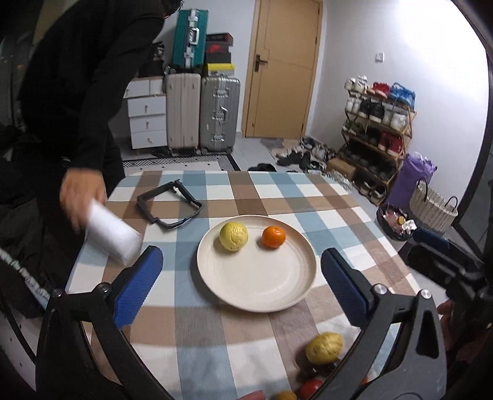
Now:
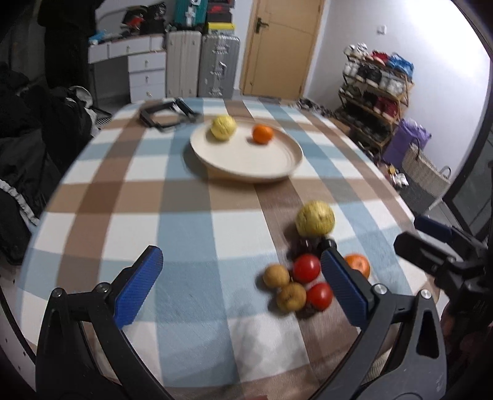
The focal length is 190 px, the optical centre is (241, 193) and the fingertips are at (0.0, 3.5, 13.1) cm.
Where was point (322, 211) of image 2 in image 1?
[331, 346]
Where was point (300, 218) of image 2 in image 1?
[310, 351]
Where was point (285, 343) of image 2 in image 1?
out of view
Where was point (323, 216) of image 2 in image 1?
[332, 351]
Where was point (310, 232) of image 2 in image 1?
[319, 363]
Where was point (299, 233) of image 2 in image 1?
[309, 360]
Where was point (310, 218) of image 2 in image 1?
[319, 353]
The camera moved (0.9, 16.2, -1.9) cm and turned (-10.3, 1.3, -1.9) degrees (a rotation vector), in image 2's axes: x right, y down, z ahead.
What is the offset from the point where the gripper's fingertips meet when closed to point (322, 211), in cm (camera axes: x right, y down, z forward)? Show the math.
Match in image 1: (331, 346)
Lens distortion: too large to triangulate
Estimated depth ≈ 23.5 cm
Right of the camera ≈ 10.8 cm
Down from the camera ≈ 2.5 cm
Offset = (right, down, depth) - fingertips = (10.8, 2.5, 23.5) - (0.0, 3.5, 13.1) = (10.8, -1.0, 10.4) cm
Is that point where the fingertips would close? no
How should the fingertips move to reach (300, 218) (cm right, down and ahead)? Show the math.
Match in image 1: (310, 351)
Lens distortion: too large to triangulate
Estimated depth ≈ 24.5 cm
Right of the camera ≈ 7.9 cm
Down from the camera ≈ 3.3 cm
Offset = (right, down, depth) - fingertips = (7.9, 3.3, 24.5) - (0.0, 3.5, 13.1) = (7.9, -0.2, 11.4) cm
Is that point where the fingertips would close? no
